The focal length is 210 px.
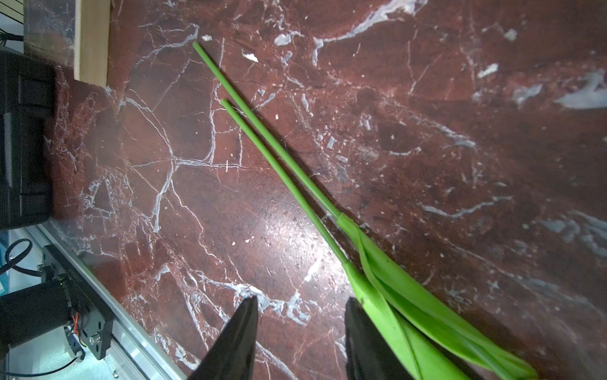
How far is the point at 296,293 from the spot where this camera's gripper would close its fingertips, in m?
0.067

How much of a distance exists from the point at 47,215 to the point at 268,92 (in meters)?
0.443

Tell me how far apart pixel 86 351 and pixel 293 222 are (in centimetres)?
42.4

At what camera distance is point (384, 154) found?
4.89 inches

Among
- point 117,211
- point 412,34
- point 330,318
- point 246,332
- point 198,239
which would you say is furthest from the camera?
point 117,211

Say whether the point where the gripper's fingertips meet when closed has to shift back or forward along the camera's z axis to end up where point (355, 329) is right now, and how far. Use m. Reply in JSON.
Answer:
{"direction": "back", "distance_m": 0.018}

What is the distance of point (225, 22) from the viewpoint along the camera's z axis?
0.545 feet

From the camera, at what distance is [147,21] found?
20.7 centimetres

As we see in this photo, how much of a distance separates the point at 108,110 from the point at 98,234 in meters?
0.155

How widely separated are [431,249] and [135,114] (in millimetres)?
290

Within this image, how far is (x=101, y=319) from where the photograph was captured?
0.911 feet

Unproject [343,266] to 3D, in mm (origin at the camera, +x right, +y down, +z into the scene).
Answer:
(28, 46, 133)

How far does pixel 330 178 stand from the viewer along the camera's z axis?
13.9 cm

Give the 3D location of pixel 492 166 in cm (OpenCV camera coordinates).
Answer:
(9.5, -0.9, 10.3)

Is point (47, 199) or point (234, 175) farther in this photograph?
point (47, 199)

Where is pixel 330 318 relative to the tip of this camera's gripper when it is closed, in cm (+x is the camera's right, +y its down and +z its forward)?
(2.2, 3.4, 5.2)

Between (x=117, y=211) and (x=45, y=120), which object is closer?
(x=117, y=211)

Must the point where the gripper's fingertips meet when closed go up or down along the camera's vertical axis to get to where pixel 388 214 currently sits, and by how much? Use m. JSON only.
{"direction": "up", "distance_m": 0.036}

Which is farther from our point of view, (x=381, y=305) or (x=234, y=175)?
(x=234, y=175)

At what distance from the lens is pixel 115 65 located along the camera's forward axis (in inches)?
9.34

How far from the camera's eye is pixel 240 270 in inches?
7.09

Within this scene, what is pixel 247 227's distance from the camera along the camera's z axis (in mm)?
173

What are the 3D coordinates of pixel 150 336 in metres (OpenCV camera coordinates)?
(-0.174, 0.164, 0.251)

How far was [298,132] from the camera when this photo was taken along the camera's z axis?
147 mm

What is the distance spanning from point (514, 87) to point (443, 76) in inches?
1.16

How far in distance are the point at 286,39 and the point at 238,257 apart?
15.9 cm

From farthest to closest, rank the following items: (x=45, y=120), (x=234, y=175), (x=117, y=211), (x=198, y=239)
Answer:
(x=45, y=120), (x=117, y=211), (x=198, y=239), (x=234, y=175)
